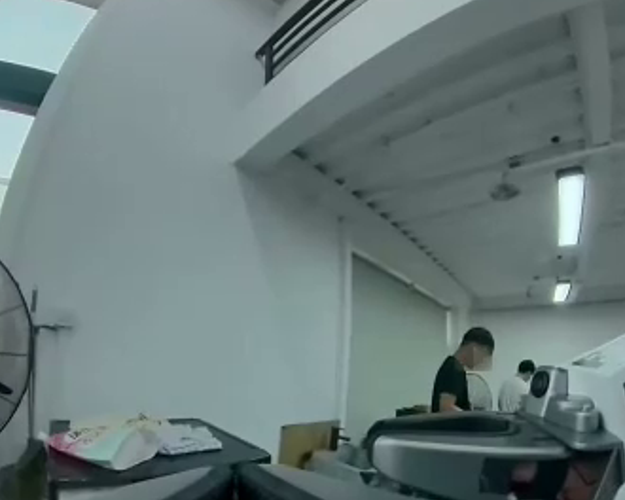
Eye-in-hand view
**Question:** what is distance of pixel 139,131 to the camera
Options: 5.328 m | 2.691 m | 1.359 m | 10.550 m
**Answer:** 1.359 m

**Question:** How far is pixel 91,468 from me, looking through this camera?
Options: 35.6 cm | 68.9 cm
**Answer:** 35.6 cm

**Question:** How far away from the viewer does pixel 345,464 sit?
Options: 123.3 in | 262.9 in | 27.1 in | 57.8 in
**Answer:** 57.8 in

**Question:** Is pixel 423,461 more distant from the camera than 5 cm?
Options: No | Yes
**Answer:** Yes

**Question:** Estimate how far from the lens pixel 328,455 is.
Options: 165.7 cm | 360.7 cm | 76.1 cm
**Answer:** 165.7 cm

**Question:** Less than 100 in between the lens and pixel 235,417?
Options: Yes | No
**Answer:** Yes

